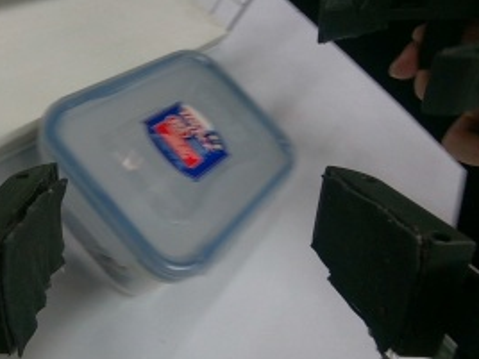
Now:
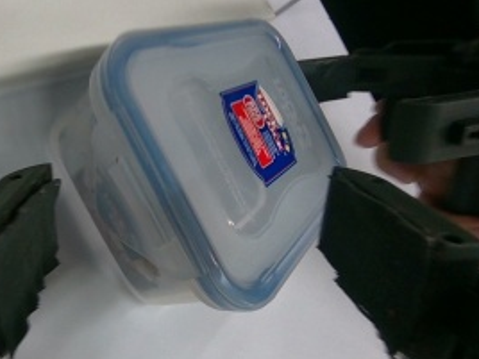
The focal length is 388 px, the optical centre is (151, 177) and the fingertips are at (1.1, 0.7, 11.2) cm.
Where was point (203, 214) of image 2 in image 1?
[135, 217]
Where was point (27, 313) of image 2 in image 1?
[35, 311]
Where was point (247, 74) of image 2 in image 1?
[171, 98]
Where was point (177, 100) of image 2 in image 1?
[105, 138]
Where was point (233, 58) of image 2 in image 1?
[157, 89]
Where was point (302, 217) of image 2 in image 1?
[243, 198]
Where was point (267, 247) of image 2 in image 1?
[202, 227]
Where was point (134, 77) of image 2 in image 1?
[65, 131]
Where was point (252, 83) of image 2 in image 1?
[175, 104]
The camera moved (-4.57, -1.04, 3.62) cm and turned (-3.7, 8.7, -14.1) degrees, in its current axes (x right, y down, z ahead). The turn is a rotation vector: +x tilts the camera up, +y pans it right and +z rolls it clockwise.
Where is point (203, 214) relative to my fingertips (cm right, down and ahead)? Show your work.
In image 1: (135, 217)
Lens distortion: small
With the camera's turn undone = (135, 217) rotated by (3.7, -8.7, 14.1) degrees = (70, 180)
Parallax in x = 70 - 203 = -133 px
Pixels from centre = 70 - 151 = -81 px
Depth = (focal length * move right - pixels from centre * move ahead) / parallax = (388 * (-4.57) - (-81) * 3.62) / (-133) = (-1773.16 - (-293.22)) / (-133) = -1479.94 / (-133) = 11.1 cm
Right of the camera = (x - centre x) * depth / focal length = (203 - 151) * 11.1 / 388 = 1.5 cm
Down from the camera = (y - centre y) * depth / focal length = (214 - 177) * 11.1 / 388 = 1.1 cm
From the fingertips = (right, down, depth) - fingertips = (1.5, 1.1, 11.1) - (1.1, 0.7, 11.2) = (0.4, 0.4, -0.1) cm
Between the fingers? yes
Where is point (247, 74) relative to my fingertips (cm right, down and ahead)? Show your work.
In image 1: (171, 98)
Lens distortion: small
With the camera's turn undone = (171, 98) rotated by (3.7, -8.7, 14.1) degrees = (134, 72)
Parallax in x = 134 - 247 = -113 px
Pixels from centre = 134 - 151 = -17 px
Depth = (focal length * move right - pixels from centre * move ahead) / parallax = (388 * (-4.57) - (-17) * 3.62) / (-113) = (-1773.16 - (-61.54)) / (-113) = -1711.62 / (-113) = 15.1 cm
Right of the camera = (x - centre x) * depth / focal length = (247 - 151) * 15.1 / 388 = 3.7 cm
Down from the camera = (y - centre y) * depth / focal length = (74 - 177) * 15.1 / 388 = -4.0 cm
From the fingertips = (right, down, depth) - fingertips = (3.7, -4.0, 15.1) - (1.1, 0.7, 11.2) = (2.6, -4.7, 3.9) cm
Between the fingers? no
